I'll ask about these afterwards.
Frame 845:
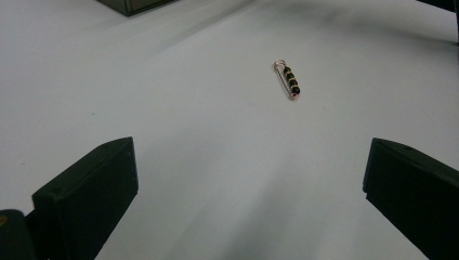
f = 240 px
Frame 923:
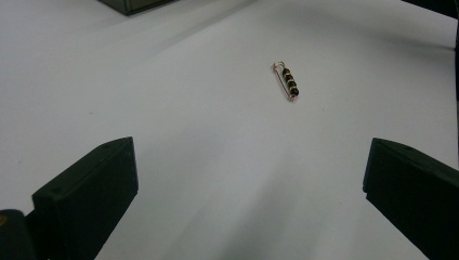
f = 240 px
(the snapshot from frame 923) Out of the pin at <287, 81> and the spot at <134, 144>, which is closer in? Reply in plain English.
It looks like the spot at <134, 144> is nearer.
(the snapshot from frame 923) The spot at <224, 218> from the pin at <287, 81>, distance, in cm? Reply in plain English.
It comes to 14.3 centimeters.
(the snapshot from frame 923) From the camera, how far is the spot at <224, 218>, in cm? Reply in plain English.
Looks like 14.1 centimeters.
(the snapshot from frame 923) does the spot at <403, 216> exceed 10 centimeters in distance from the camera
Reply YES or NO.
NO.
